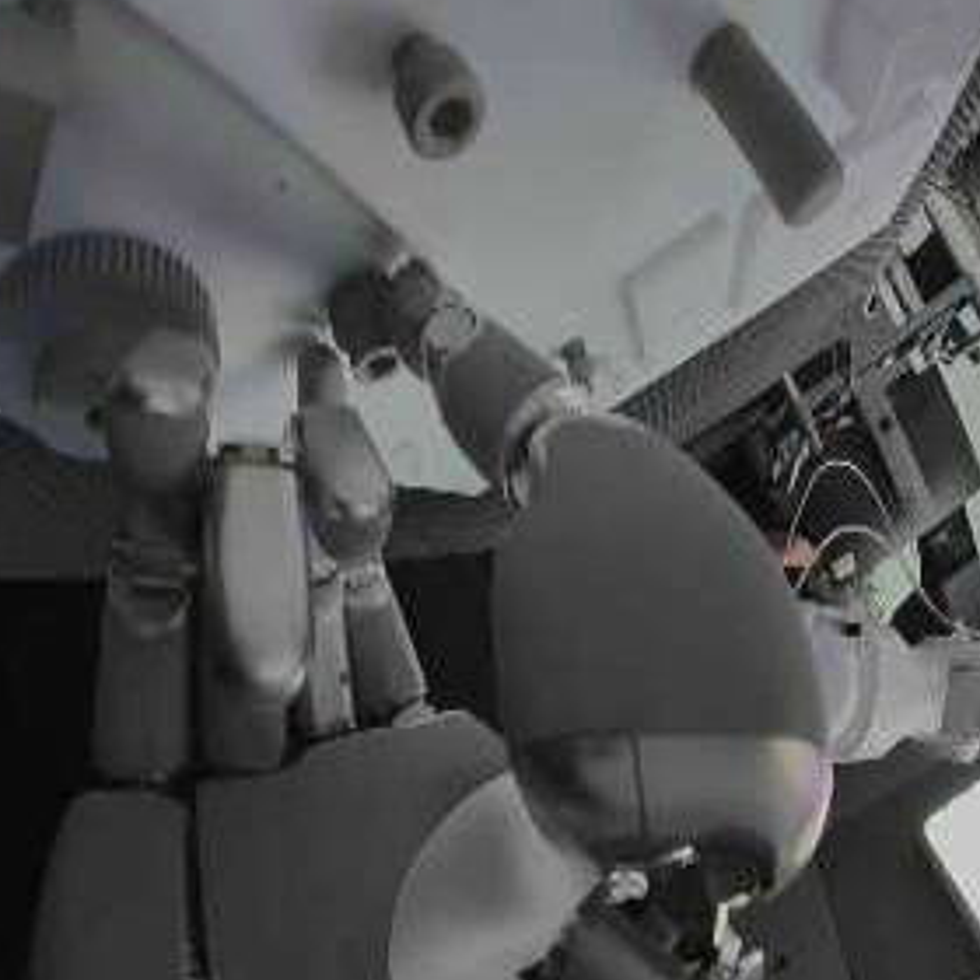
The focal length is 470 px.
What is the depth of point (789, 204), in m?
0.075
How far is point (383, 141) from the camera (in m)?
0.083
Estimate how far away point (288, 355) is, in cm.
14.8
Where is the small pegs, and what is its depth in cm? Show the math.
Location: (435, 92)
Opposite edges: (437, 40), (437, 159)
Span in pixels = 159 - 40 = 119 px
True span ≈ 1.6 cm
Depth = focal length * true span / span in pixels = 470 * 1.6 / 119 = 6.3 cm
